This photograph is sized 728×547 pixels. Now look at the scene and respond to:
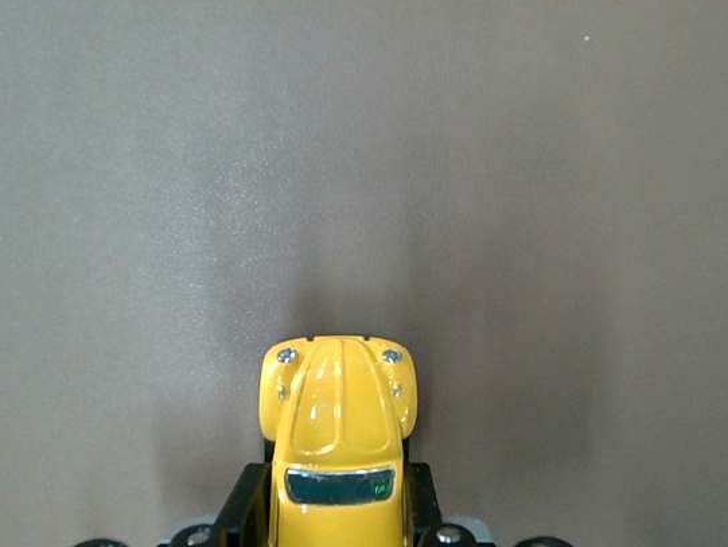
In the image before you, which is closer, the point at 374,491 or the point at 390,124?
the point at 374,491

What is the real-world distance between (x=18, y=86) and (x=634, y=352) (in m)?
0.216

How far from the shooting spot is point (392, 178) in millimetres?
170

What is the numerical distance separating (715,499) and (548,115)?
0.472 feet

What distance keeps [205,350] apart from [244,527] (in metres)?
0.059

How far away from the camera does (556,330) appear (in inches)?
6.79

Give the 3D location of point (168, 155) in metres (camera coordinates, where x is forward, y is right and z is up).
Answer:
(0.166, -0.061, 0.037)

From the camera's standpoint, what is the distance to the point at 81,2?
16.5 centimetres

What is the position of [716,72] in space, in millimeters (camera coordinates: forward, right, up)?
(177, 120, 68)

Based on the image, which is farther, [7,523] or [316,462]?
[7,523]

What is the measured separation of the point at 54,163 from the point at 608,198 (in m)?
0.179

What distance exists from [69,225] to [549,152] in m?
0.156

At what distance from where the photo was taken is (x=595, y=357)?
173 mm

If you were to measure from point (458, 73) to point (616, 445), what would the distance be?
135 mm

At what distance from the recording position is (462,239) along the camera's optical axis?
171 millimetres

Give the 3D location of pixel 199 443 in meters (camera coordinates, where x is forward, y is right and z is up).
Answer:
(0.165, -0.052, -0.055)

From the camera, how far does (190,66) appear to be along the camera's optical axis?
0.547ft

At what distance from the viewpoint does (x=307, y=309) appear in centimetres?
16.7

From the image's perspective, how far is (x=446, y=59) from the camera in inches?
6.76

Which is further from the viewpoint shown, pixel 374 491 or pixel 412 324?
pixel 412 324

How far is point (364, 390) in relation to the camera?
13.6 cm
